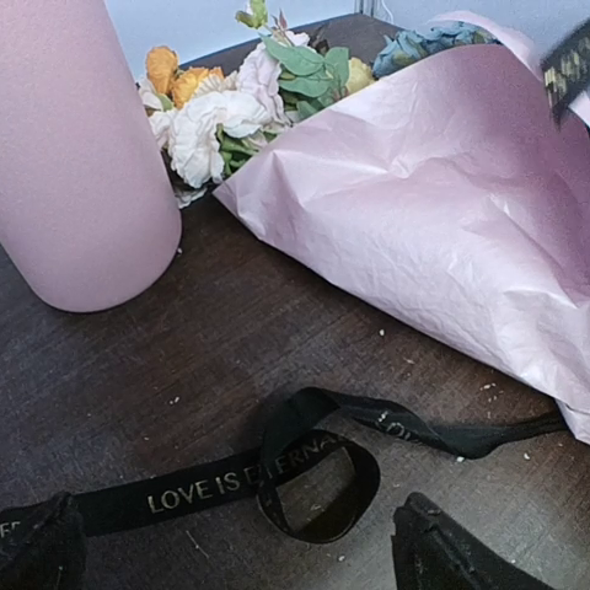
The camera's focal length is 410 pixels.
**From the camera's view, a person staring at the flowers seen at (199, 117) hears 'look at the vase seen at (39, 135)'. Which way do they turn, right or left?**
Left.

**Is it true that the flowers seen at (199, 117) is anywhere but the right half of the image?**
Yes.

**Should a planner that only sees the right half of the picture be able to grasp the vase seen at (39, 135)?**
No.

